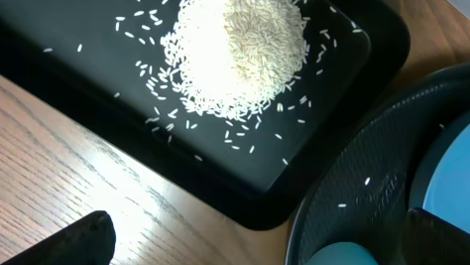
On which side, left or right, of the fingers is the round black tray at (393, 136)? Right.
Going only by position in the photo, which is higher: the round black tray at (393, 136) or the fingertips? The round black tray at (393, 136).
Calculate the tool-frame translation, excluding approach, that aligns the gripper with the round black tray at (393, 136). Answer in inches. Right 4.6 in, down 2.7 in.
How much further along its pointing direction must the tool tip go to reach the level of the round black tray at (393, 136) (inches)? 6.7 in.
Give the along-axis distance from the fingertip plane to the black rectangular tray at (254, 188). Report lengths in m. 0.143 m.
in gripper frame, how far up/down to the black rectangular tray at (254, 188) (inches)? Down 4.0 in.
